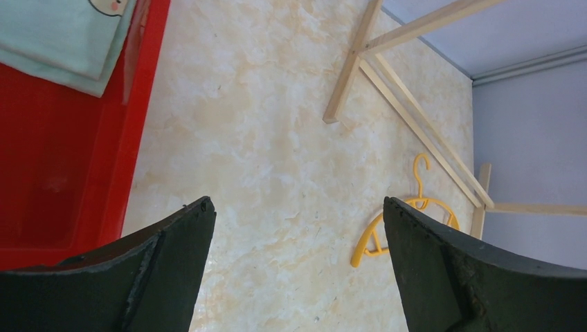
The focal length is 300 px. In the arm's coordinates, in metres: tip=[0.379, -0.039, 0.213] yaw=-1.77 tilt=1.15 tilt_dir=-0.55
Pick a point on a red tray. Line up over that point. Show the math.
Red tray: at (70, 131)
Spot straight below the gripper: (178, 208)
Error right in the image ~ -0.096 m
Error up in the image ~ 0.062 m
Image right, in the arm's axes = (cos(yaw), sin(yaw)) = (cos(-1.77), sin(-1.77)) = (-0.198, -0.980)
Image up, in the arm's axes = (-sin(yaw), cos(yaw)) = (0.980, -0.198)
Move = error right * image right + error up * image up = -0.096 * (-0.198, -0.980) + 0.062 * (0.980, -0.198) = (0.080, 0.082) m
Goal = tip + move = (0.379, -0.039) + (0.080, 0.082) = (0.459, 0.043) m
Length of the move = sqrt(0.080**2 + 0.082**2) = 0.115 m
Lined up to begin with (within 0.02 m)? 0.115 >= 0.02, so no
